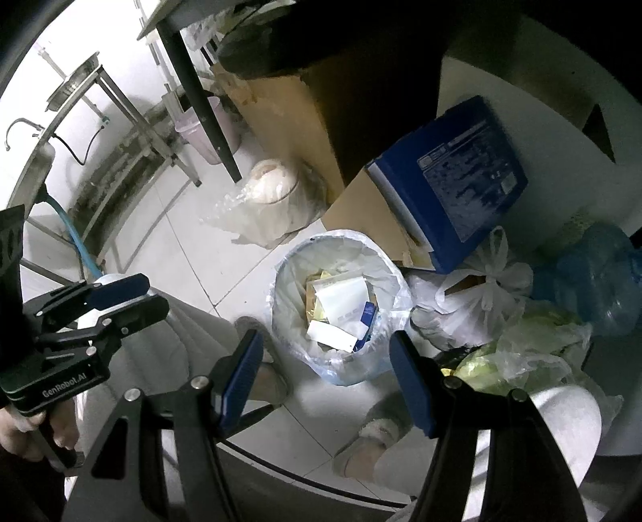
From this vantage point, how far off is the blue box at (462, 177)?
About 28.3 centimetres

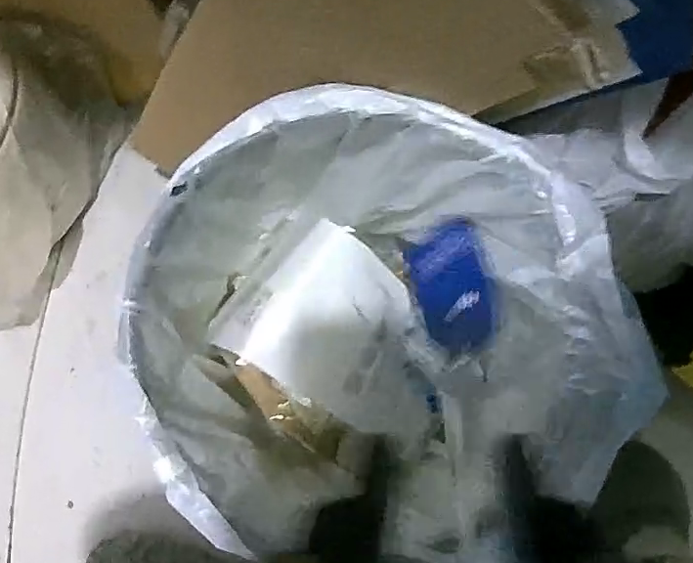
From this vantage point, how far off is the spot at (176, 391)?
About 30.3 centimetres

